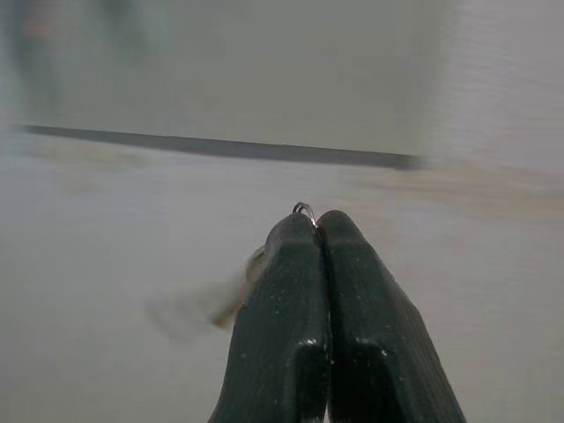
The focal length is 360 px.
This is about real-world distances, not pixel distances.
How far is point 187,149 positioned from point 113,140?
0.060 meters

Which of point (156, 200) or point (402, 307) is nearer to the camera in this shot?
point (402, 307)

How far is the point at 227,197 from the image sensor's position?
0.272 meters

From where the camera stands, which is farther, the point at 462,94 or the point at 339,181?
the point at 339,181

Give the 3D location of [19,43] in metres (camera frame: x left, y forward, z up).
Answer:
(0.185, 0.252, 0.115)

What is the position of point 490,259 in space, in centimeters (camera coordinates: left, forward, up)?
(-14.5, 25.0, -3.6)

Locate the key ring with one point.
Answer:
(304, 209)

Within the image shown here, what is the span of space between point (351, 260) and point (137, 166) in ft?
0.803

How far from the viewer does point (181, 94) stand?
0.243m

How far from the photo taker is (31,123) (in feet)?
0.916

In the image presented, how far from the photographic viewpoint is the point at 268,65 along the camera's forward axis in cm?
22.3

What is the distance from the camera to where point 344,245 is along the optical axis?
7.5cm

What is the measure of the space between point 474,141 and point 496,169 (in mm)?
24

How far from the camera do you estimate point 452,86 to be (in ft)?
0.682

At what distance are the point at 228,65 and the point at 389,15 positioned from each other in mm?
99

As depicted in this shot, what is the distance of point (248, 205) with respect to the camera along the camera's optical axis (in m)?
0.271

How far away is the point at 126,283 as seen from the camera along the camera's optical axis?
1.090 ft

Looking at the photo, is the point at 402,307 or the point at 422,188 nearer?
the point at 402,307
